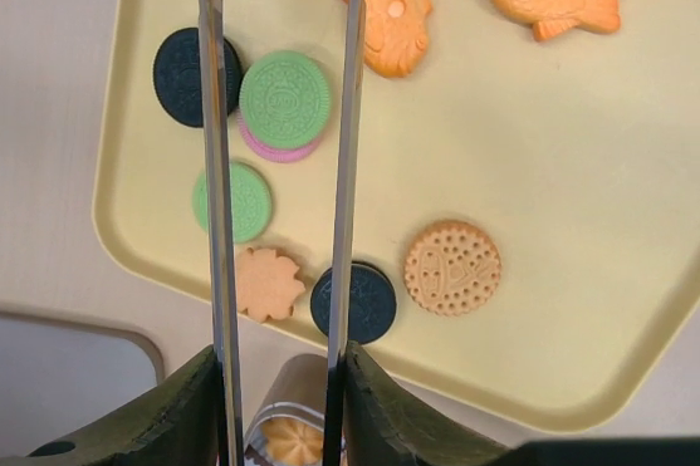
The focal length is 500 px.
- If the tan round cookie @ (453, 266) is towed to the left on screen, is it being pulled toward the black cookie @ (176, 67)?
= yes
- If pixels are streamed from the bottom row upward, does the tan round cookie @ (453, 266) arrive before the pink cookie @ (277, 155)?
= yes
- Taking the black cookie @ (176, 67) as zero, is the gripper's sideways error toward the camera's right or left?
= right
- If the wrist camera rolled 180 degrees about its lens axis, on which side of the pink cookie @ (277, 155) would the tan round cookie @ (453, 266) appear, right or left?
= left
- Printing this photo line by line beginning at the top, would the tan round cookie @ (453, 266) start printing later than the pink cookie @ (277, 155)?
= yes
